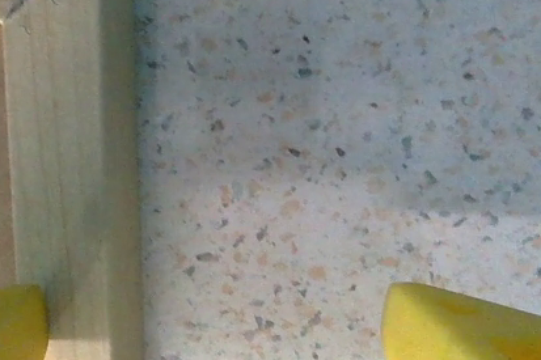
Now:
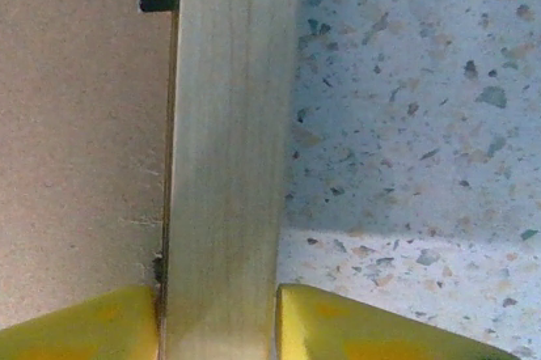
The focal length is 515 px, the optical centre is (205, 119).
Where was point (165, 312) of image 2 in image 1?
moved
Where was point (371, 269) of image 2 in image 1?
out of view
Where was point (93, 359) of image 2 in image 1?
on the gripper
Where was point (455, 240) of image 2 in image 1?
out of view
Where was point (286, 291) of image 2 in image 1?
on the gripper
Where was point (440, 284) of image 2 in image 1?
out of view
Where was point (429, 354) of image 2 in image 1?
on the gripper
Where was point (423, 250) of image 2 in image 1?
out of view
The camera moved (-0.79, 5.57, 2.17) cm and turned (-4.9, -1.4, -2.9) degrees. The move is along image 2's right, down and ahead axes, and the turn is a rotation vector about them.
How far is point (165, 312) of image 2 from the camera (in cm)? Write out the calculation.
Match in image 1: it moved, so can't triangulate
Depth by eye ≈ 9.0 cm
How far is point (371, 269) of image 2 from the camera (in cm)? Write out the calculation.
Match in image 1: out of view, so can't triangulate
Depth by eye ≈ 10.8 cm
